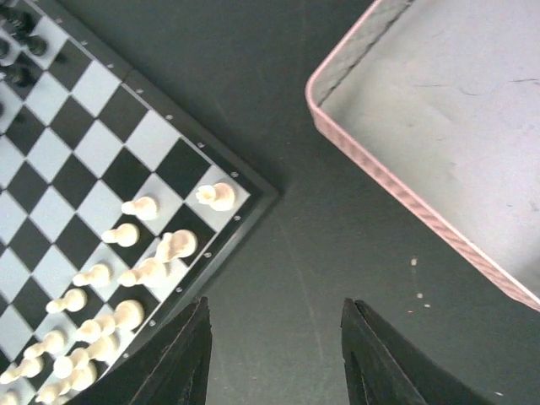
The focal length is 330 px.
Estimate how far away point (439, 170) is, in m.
0.196
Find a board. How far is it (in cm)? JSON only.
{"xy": [94, 139], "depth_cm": 24.1}
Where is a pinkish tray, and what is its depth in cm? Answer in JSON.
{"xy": [426, 93], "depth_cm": 19.9}
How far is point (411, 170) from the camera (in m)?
0.200
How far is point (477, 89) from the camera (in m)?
0.193
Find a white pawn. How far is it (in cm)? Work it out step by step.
Pixel: (124, 235)
Endpoints: (101, 235), (138, 235)
Apparent span = 138 - 101 = 37 px
Physical span ≈ 2.5 cm
Distance = focal length × physical span / apparent span = 330 × 2.5 / 37 = 22.3 cm
